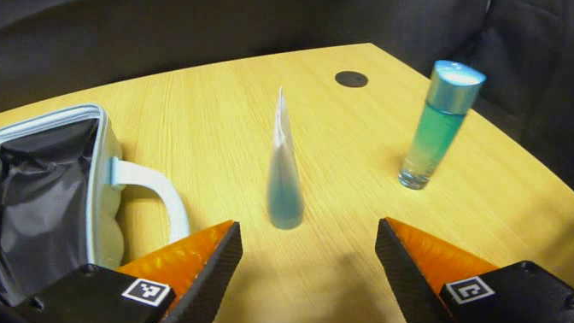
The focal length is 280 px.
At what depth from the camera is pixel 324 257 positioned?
20.5 centimetres

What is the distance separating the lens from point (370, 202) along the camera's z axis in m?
0.241

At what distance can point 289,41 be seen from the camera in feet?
1.448

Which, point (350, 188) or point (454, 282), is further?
point (350, 188)

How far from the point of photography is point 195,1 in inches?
12.58

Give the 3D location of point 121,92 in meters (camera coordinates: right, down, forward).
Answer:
(-0.269, -0.109, 0.364)

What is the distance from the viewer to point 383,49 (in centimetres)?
49.7

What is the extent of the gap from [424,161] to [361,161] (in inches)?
2.90

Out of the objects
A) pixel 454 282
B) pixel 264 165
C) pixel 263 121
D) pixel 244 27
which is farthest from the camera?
pixel 244 27

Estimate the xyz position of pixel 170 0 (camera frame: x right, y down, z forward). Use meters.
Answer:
(-0.182, -0.254, 0.304)

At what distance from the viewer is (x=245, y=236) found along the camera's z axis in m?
0.219

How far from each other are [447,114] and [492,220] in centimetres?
15.2

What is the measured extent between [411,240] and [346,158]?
17.0 centimetres

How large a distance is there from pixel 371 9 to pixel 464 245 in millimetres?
473

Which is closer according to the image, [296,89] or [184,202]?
[184,202]

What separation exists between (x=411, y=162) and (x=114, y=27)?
44.6 centimetres

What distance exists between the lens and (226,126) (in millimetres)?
316

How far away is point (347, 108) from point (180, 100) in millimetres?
231

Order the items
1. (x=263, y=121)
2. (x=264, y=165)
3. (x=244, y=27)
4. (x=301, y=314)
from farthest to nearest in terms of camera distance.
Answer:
(x=244, y=27) → (x=263, y=121) → (x=264, y=165) → (x=301, y=314)

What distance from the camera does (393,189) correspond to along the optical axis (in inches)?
9.88

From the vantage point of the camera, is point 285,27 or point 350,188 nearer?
point 350,188

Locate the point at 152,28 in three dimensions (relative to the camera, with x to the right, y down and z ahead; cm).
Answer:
(-21.4, -21.5, 33.0)

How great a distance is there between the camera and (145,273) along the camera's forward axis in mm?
93
